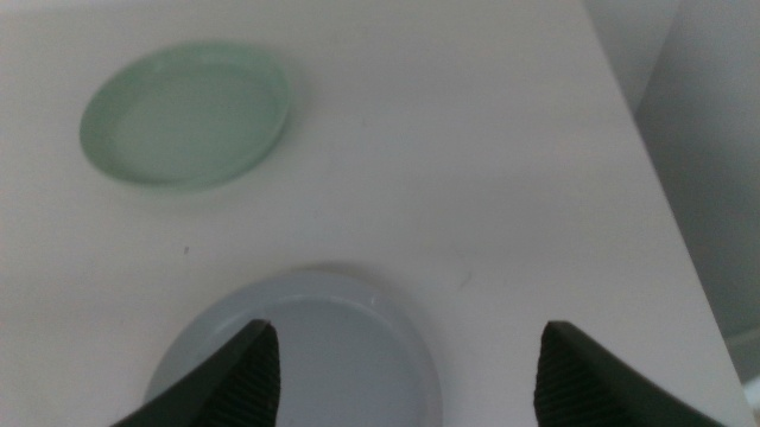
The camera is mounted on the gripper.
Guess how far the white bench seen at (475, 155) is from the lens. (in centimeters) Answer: 46 cm
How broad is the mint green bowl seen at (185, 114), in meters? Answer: 0.19 m
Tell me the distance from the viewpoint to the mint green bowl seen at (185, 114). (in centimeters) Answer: 51 cm
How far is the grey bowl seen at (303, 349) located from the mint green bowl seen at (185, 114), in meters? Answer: 0.27 m
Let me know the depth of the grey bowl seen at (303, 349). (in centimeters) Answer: 37 cm
